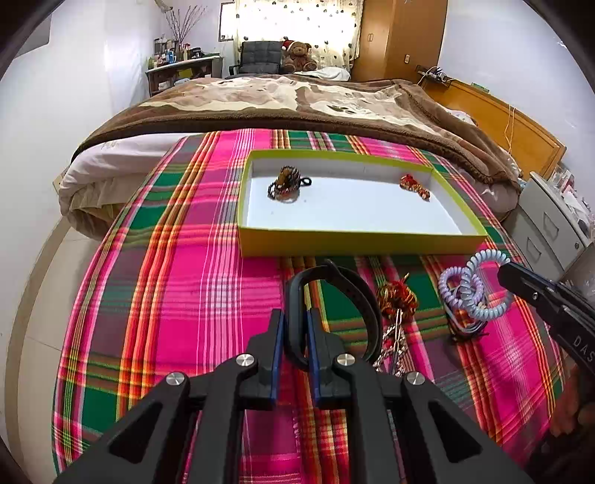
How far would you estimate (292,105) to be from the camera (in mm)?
726

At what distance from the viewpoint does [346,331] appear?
15.7cm

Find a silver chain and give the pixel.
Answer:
(392, 348)

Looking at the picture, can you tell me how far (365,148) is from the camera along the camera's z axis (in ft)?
1.210

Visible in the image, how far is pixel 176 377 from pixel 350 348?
0.121 m

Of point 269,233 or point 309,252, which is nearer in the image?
point 269,233

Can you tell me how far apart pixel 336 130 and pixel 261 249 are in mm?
457

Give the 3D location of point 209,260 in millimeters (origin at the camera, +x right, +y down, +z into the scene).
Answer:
(-72, 4, 186)

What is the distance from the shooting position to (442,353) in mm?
146

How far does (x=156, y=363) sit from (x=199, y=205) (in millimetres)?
169

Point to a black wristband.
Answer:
(335, 298)

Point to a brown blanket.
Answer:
(298, 104)

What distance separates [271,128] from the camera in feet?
1.596

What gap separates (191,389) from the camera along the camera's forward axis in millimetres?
60

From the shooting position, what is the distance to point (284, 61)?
1.701 meters

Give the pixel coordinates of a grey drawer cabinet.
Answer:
(550, 231)

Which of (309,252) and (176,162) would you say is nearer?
(309,252)

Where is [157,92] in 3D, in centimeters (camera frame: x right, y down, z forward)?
(-136.0, -162.5, 152.9)

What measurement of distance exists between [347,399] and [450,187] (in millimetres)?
318

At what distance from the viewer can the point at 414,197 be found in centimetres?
27.9

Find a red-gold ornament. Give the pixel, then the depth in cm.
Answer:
[396,300], 16.5 cm

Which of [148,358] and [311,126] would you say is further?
[311,126]

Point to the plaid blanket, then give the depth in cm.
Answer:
(179, 283), 16.9 cm
